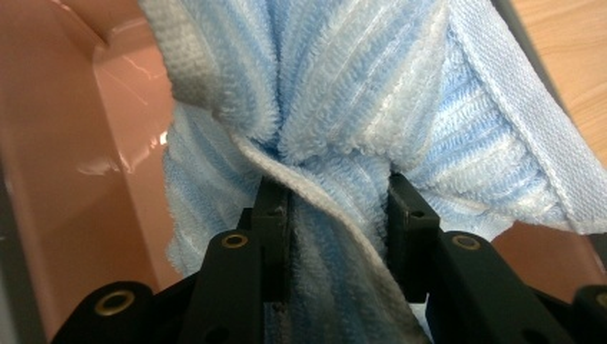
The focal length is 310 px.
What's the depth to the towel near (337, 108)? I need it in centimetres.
roughly 8.3 cm

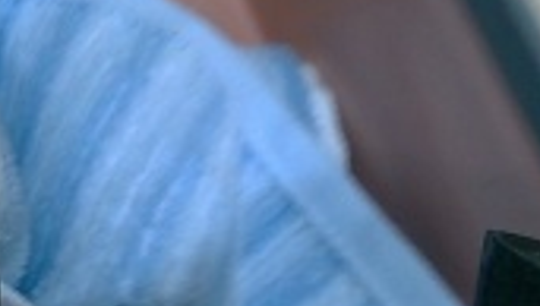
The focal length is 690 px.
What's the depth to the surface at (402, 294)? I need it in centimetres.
roughly 16.5 cm

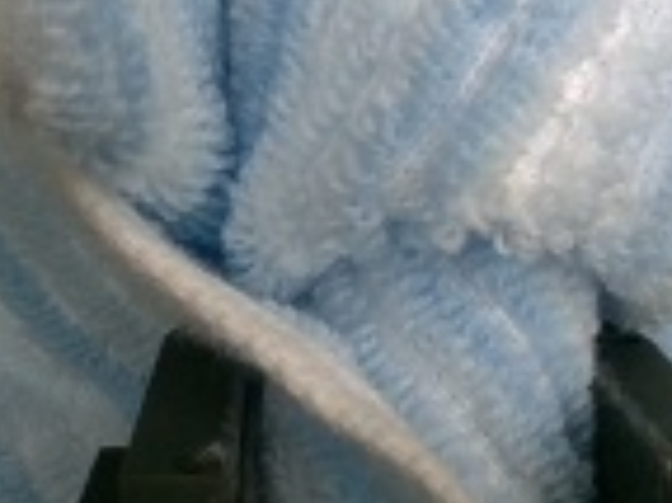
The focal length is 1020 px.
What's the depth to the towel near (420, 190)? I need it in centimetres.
roughly 8.4 cm

